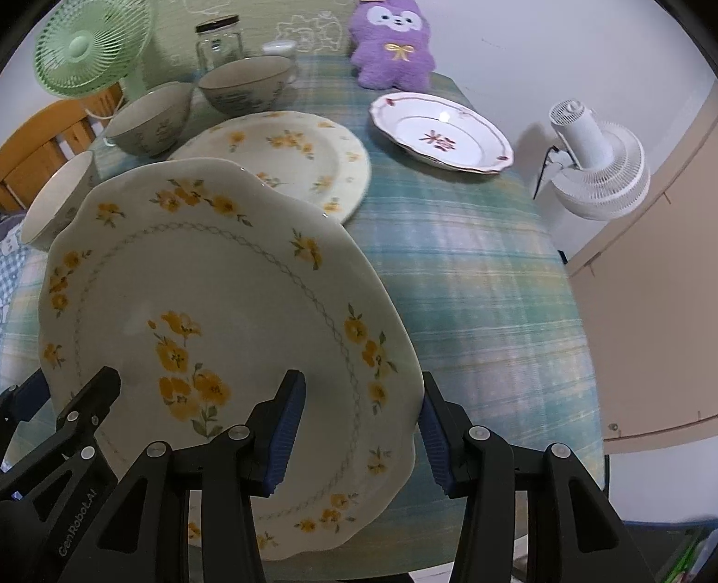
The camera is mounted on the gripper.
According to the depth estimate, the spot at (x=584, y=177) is 0.445 meters from the camera.
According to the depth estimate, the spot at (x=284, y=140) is 0.258 meters from the camera.
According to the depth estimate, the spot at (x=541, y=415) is 0.175 meters from the camera.
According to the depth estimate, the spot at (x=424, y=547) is 0.128 meters from the camera.
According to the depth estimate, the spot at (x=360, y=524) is 0.095 meters from the camera.
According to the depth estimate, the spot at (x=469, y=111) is 0.314 meters from the camera.
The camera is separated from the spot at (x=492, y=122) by 0.565 meters.
